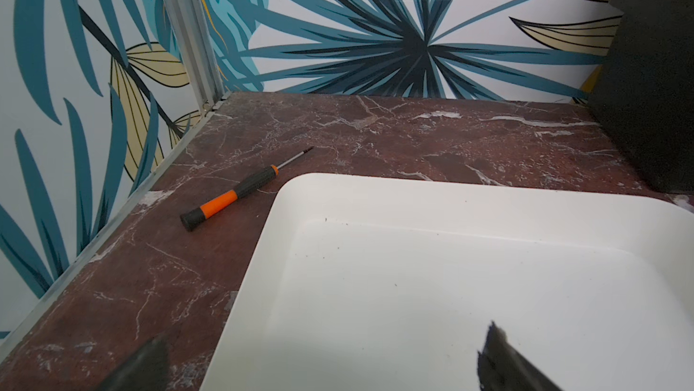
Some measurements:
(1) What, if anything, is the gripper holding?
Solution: Nothing
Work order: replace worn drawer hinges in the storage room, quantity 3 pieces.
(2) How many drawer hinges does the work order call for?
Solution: The work order calls for 3 pieces.
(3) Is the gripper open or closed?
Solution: Open
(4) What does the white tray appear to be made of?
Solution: It appears to be made of smooth white plastic.
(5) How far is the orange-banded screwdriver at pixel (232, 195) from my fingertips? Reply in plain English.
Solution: Straight-line range from the fingertips to the orange-banded screwdriver at pixel (232, 195): 21.0 cm.
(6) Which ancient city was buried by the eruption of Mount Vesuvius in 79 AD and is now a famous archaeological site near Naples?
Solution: The city was Pompeii.
